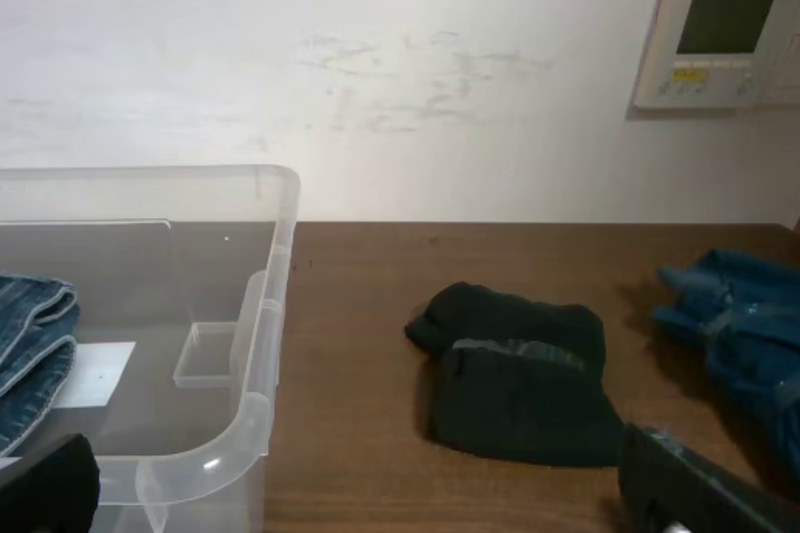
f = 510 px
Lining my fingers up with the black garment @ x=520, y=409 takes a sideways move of 11.2 cm to the right.
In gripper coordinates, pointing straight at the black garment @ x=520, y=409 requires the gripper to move down.
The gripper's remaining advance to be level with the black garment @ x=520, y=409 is 17.5 cm.
